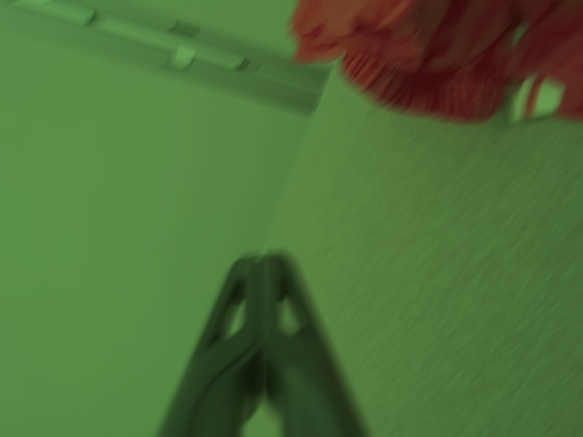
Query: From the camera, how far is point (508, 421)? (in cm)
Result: 19.4
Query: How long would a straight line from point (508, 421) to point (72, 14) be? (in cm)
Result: 69.8
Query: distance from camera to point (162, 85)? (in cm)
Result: 73.8
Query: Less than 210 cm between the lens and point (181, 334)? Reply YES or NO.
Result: YES.
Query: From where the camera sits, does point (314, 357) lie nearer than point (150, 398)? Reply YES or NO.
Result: YES.
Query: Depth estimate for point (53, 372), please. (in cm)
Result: 96.7
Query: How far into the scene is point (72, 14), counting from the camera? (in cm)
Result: 66.5
